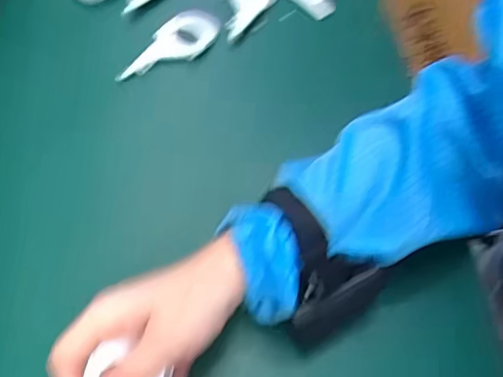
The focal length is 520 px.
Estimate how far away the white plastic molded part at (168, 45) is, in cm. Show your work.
Endpoints: (119, 81), (210, 14)
Physical span ≈ 10.1 cm
Apparent span = √((210 - 119)² + (81 - 14)²) = 113 px
Depth = focal length × physical span / apparent span = 520 × 10.1 / 113 = 46.5 cm
